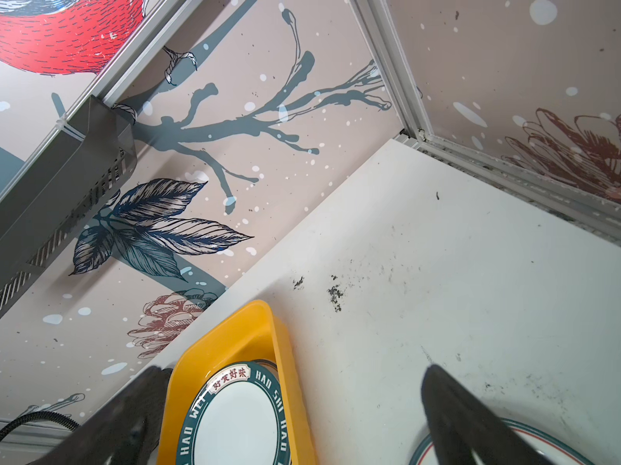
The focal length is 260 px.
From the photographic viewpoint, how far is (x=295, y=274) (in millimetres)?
534

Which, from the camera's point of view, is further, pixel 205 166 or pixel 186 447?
pixel 205 166

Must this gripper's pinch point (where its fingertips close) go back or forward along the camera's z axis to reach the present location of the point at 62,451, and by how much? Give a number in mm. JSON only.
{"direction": "back", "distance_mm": 39}

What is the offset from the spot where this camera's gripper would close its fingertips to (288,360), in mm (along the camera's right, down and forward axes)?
(-28, 132, 302)

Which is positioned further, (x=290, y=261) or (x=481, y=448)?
(x=290, y=261)

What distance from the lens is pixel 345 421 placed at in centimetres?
34.2

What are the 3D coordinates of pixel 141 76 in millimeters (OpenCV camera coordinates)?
(-271, -234, 396)

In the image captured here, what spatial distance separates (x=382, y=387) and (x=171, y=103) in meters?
0.519

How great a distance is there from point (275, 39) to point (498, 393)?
0.545 m

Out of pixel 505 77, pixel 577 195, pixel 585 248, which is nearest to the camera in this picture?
pixel 585 248

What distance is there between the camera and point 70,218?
0.321 metres

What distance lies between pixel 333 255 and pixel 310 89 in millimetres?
299

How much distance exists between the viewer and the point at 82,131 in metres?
0.356

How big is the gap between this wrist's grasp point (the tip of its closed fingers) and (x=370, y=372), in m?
0.301

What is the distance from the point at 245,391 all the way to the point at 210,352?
0.439 ft

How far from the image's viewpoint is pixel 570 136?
1.076 ft

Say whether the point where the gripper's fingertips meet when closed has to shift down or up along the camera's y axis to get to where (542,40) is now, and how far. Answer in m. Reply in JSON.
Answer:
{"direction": "up", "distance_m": 0.228}

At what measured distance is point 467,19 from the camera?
32.3 cm

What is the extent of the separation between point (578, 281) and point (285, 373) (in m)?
0.351

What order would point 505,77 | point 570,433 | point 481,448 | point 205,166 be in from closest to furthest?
point 481,448, point 570,433, point 505,77, point 205,166

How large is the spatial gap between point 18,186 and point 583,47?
694mm

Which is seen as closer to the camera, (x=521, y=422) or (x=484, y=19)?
(x=521, y=422)

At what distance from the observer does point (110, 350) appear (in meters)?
0.631

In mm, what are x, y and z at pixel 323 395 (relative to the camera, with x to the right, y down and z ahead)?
(17, 216, 374)

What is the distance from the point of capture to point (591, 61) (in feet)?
0.835

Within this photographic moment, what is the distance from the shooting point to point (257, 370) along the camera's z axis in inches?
15.68

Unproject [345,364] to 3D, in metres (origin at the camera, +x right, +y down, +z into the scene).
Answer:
(0.048, 0.176, 0.381)
